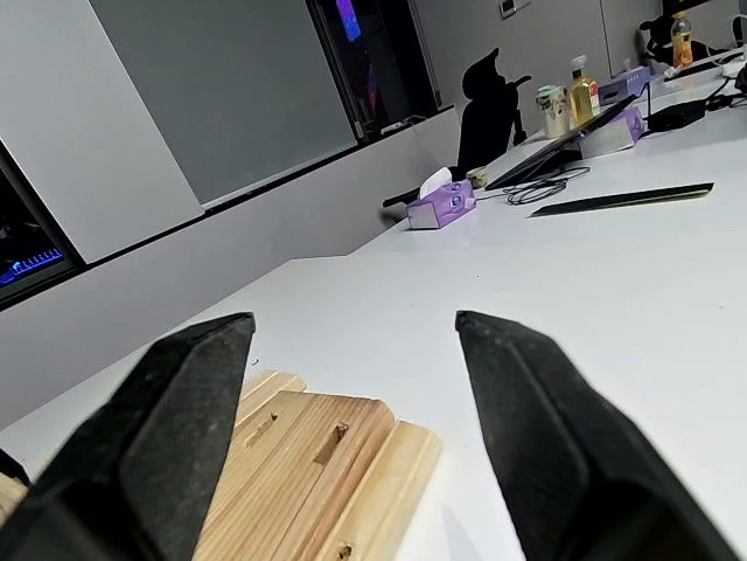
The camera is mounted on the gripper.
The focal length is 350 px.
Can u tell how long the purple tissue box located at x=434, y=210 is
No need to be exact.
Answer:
0.14 metres
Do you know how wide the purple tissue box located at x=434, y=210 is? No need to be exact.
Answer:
0.07 metres
